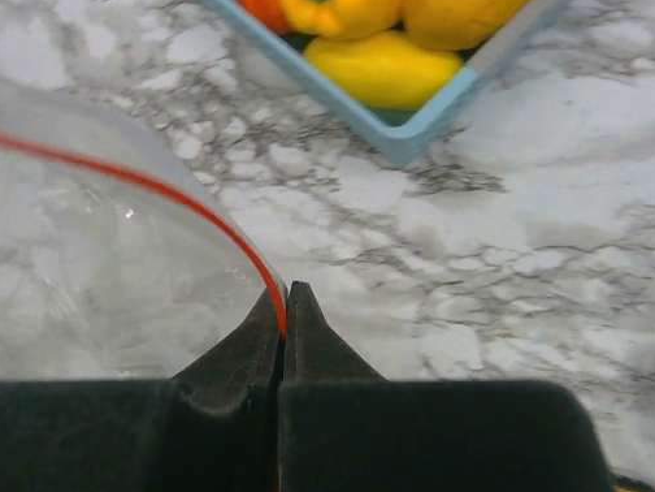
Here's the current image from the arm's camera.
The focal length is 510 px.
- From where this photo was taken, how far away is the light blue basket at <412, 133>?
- ~30.5 centimeters
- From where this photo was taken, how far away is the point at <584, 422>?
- ~3.4 centimeters
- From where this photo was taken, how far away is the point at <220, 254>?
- ~43.1 centimeters
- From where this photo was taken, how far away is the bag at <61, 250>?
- ~43.7 centimeters
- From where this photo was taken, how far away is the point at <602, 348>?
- ~34.0 centimeters
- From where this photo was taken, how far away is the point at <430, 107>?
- ~30.6 centimeters
